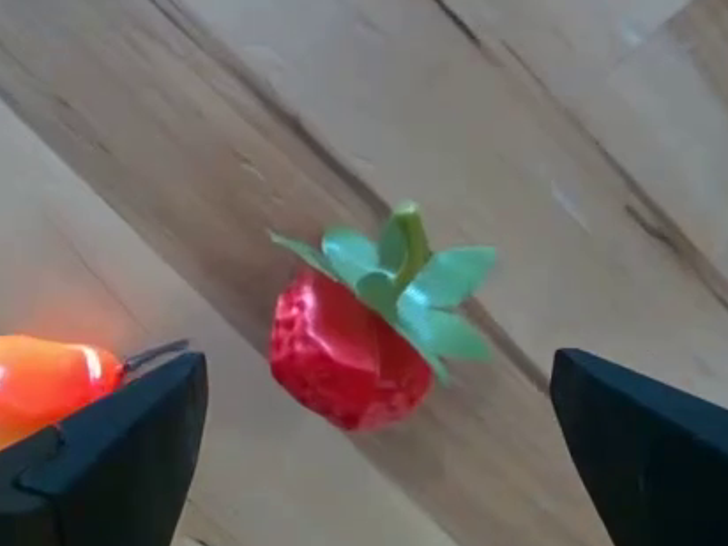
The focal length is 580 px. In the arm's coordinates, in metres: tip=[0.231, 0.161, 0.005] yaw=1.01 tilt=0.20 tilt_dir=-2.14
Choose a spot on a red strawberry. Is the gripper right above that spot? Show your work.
Red strawberry: at (359, 338)
Where the gripper would land: (392, 369)
Error right in the image ≈ -0.005 m
Error up in the image ≈ 0.011 m
Image right, in the arm's axes = (cos(yaw), sin(yaw)) = (cos(1.01), sin(1.01)) = (0.532, 0.847)
Image up, in the arm's axes = (-sin(yaw), cos(yaw)) = (-0.847, 0.532)
Move = error right · image right + error up · image up = -0.005 · (0.532, 0.847) + 0.011 · (-0.847, 0.532) = (-0.012, 0.002) m
Goal = tip + move = (0.231, 0.161) + (-0.012, 0.002) = (0.219, 0.163) m
Distance to move = √((-0.012)² + 0.002²) = 0.012 m
Lined up (within 0.02 m)? 0.012 < 0.02, so yes
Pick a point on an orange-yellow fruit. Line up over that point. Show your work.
Orange-yellow fruit: at (13, 393)
Where the gripper would land: (392, 369)
Error right in the image ≈ -0.073 m
Error up in the image ≈ -0.006 m
Image right, in the arm's axes = (cos(yaw), sin(yaw)) = (cos(1.01), sin(1.01)) = (0.532, 0.847)
Image up, in the arm's axes = (-sin(yaw), cos(yaw)) = (-0.847, 0.532)
Move = error right · image right + error up · image up = -0.073 · (0.532, 0.847) + (-0.006) · (-0.847, 0.532) = (-0.034, -0.065) m
Goal = tip + move = (0.231, 0.161) + (-0.034, -0.065) = (0.197, 0.096) m
Distance to move = √((-0.034)² + (-0.065)²) = 0.073 m
Lined up to begin with (within 0.02 m)? 0.073 ≥ 0.02, so no
